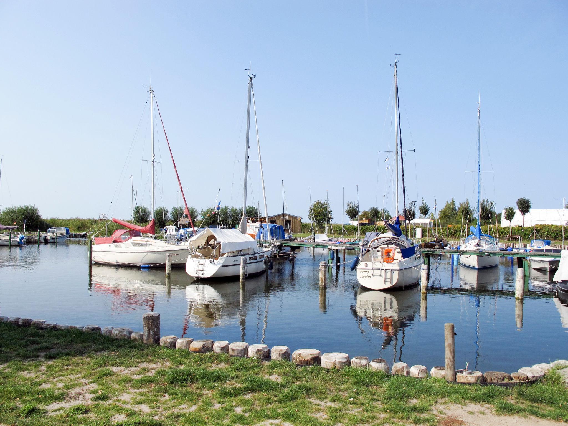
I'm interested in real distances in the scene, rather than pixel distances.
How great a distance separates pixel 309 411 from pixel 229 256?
22.3m

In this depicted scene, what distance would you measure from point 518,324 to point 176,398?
15.4m

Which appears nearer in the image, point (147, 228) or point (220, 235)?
point (220, 235)

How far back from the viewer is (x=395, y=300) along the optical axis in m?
22.8

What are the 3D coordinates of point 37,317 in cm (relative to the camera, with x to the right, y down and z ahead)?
(-959, 408, 1684)

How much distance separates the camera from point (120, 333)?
34.1ft

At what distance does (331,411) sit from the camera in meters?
6.51

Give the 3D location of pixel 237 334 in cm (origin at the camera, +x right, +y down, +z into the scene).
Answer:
(-157, 412, 1472)

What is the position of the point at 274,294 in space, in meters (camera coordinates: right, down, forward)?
(-0.54, 4.62, 24.50)

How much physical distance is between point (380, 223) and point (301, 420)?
207ft

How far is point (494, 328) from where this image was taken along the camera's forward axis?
1658cm

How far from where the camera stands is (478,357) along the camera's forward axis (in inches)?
491

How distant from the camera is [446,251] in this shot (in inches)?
1284

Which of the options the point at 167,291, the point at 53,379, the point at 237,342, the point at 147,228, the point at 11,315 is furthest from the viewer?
the point at 147,228

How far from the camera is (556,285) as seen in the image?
27.2 m

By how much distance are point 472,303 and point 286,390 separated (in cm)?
1789

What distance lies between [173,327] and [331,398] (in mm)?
9851

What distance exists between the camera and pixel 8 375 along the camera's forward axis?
7.69 metres

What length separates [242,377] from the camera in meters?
7.87

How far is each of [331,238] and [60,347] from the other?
1940 inches

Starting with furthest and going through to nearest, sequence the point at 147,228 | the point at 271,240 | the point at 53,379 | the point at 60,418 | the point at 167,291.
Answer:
the point at 271,240 > the point at 147,228 > the point at 167,291 > the point at 53,379 > the point at 60,418

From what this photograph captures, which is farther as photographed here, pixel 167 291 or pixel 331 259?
pixel 331 259

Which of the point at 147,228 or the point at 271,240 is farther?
the point at 271,240
